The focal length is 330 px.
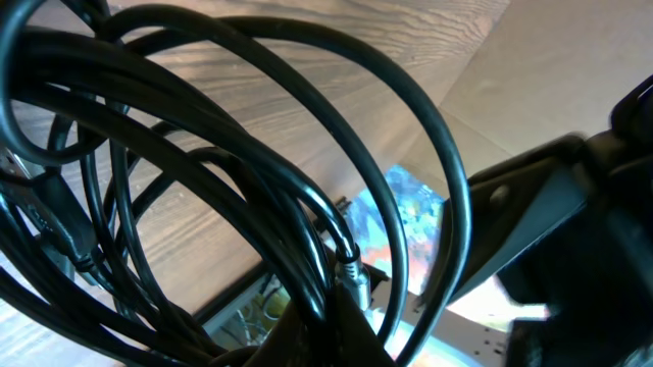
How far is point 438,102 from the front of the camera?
0.831m

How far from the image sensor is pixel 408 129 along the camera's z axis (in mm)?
751

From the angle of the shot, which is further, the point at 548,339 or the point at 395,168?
the point at 395,168

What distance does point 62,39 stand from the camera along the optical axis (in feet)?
0.229

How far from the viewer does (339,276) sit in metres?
0.101

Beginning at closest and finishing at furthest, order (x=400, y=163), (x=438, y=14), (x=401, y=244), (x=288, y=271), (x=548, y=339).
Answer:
(x=288, y=271), (x=401, y=244), (x=548, y=339), (x=438, y=14), (x=400, y=163)

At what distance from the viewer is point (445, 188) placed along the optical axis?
0.978 metres

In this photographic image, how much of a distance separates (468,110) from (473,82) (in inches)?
2.86

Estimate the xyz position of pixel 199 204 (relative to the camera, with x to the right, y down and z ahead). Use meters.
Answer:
(-0.093, 0.015, 0.241)

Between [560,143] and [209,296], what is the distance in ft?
1.260

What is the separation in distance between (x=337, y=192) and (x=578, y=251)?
445 mm

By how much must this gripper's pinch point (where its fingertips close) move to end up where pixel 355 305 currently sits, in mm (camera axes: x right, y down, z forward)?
(8, -5, -18)

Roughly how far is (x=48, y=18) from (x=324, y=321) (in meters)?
0.126

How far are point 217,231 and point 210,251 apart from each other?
28mm

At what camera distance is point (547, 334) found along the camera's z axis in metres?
0.162

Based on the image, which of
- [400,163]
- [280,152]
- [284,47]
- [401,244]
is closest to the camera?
[401,244]

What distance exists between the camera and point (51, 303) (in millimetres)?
102

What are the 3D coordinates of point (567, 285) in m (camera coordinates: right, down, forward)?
(0.114, 0.048, 0.156)

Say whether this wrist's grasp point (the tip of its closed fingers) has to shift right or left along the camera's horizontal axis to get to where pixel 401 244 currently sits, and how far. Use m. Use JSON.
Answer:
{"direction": "right", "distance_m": 0.022}

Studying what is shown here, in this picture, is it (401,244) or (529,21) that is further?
(529,21)

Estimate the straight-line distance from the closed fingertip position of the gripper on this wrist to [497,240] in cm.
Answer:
7.8

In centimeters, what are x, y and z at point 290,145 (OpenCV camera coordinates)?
(-3.4, -3.5, 30.0)

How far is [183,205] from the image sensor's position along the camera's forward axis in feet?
0.737

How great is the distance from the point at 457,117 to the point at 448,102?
0.048 metres

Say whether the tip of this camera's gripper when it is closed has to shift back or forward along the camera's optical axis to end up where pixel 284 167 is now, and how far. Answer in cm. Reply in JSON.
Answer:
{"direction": "back", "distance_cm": 2.3}

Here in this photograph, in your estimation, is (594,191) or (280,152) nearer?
(594,191)

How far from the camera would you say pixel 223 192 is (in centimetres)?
6.9
